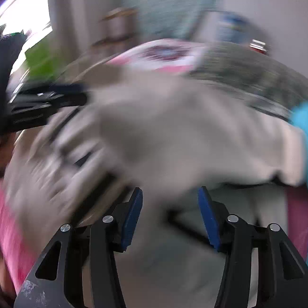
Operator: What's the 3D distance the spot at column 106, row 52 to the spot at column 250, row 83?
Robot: around 1.654 m
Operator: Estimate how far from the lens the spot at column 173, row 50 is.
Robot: around 0.398 m
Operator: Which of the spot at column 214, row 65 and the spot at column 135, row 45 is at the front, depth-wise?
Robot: the spot at column 214, row 65
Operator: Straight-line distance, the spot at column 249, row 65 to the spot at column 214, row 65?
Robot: around 0.097 m
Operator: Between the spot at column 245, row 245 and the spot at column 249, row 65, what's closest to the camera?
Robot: the spot at column 245, row 245
